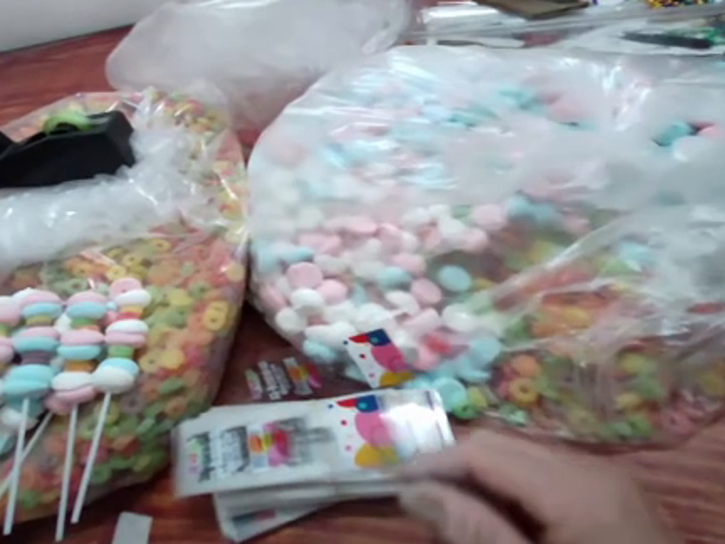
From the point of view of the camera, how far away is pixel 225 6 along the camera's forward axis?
0.39 meters

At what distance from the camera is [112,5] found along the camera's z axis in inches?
37.70

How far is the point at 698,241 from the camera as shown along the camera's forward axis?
15.29 inches

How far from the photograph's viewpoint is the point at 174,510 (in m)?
0.41

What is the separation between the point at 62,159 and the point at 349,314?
1.027ft

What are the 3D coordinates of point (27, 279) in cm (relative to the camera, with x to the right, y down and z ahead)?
(-28.8, 1.5, 43.3)

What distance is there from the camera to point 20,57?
0.90 meters

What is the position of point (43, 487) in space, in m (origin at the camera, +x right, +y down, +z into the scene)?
(-0.209, 0.181, 0.374)

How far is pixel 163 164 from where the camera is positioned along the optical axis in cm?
43.2

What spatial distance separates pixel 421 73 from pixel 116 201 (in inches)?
12.07

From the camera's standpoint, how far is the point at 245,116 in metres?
0.55

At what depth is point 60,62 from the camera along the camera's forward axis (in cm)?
86.8

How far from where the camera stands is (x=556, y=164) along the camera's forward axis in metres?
0.42

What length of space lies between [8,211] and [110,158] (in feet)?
0.35

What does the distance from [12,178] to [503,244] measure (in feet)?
1.46

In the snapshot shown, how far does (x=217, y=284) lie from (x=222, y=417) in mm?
116

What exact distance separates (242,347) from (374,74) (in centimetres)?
33.5

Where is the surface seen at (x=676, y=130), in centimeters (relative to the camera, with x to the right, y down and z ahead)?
(24.2, -14.8, 43.8)
